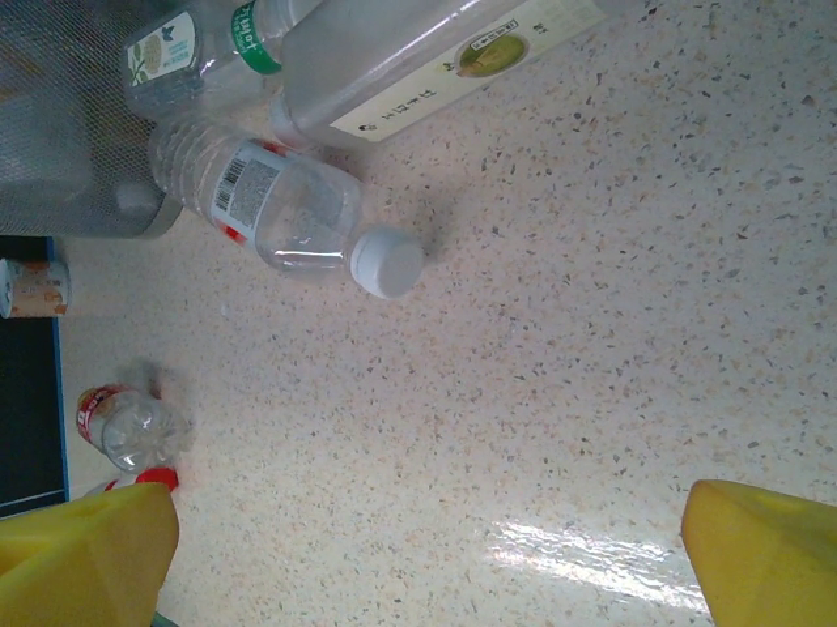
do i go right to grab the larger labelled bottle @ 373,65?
Nope
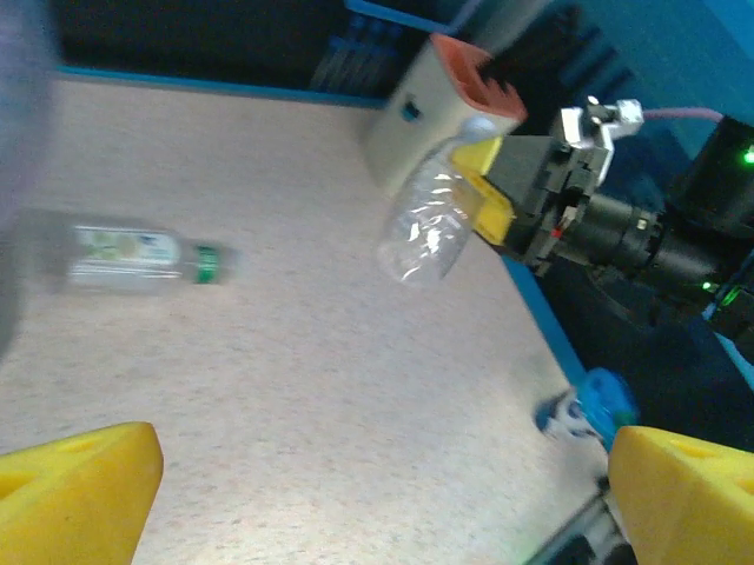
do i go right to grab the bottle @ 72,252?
Nope
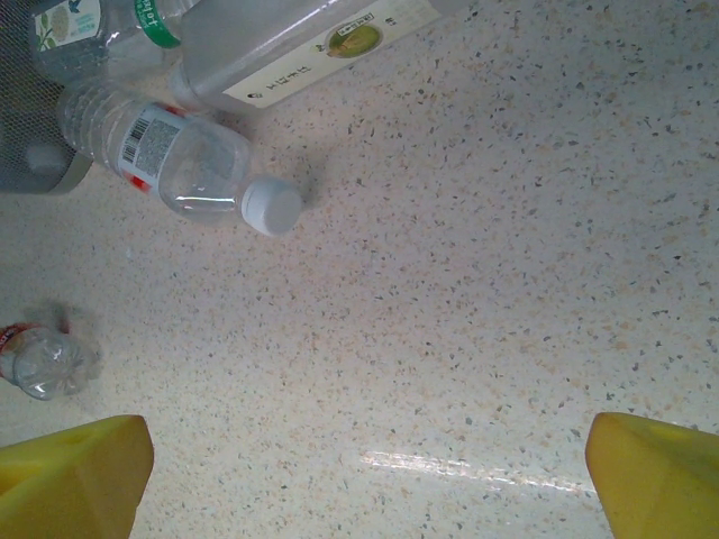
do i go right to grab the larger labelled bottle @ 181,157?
Nope
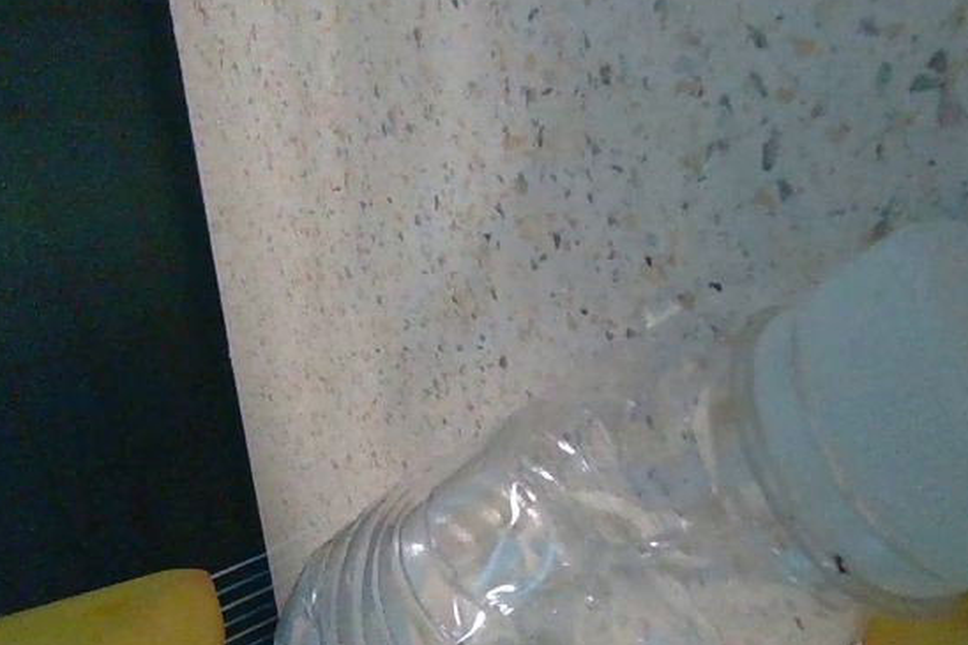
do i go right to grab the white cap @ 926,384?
Yep
